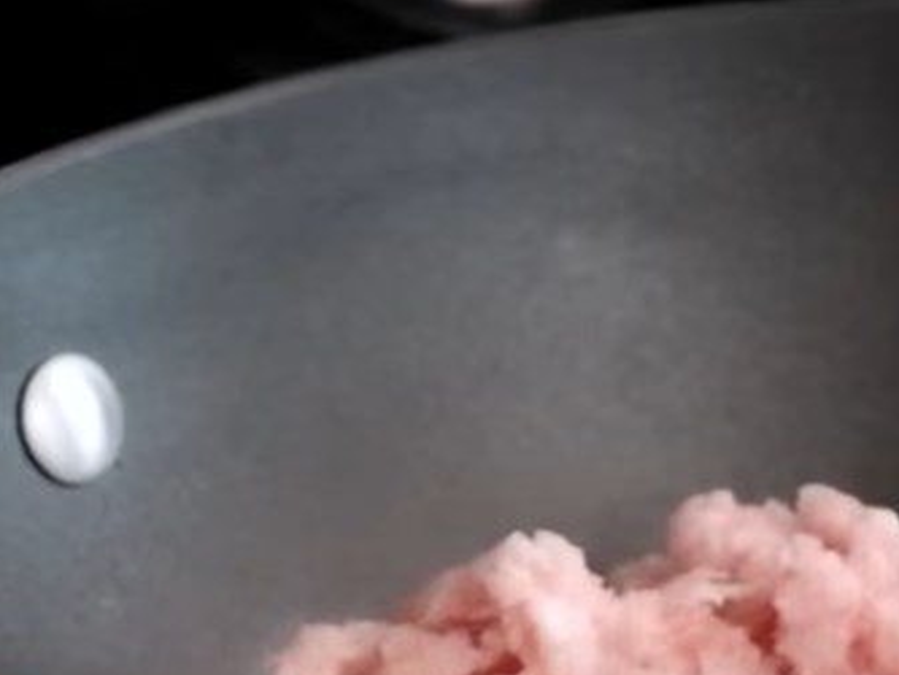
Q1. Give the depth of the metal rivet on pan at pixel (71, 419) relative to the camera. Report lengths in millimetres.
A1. 638 millimetres.

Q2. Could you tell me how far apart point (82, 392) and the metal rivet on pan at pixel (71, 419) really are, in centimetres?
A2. 0.3 centimetres.

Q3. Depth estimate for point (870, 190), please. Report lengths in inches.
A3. 26.7 inches.

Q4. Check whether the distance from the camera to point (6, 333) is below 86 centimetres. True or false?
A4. True.

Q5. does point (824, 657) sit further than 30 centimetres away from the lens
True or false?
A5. True.

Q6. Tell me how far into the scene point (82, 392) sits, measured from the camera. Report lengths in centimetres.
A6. 63.9 centimetres.

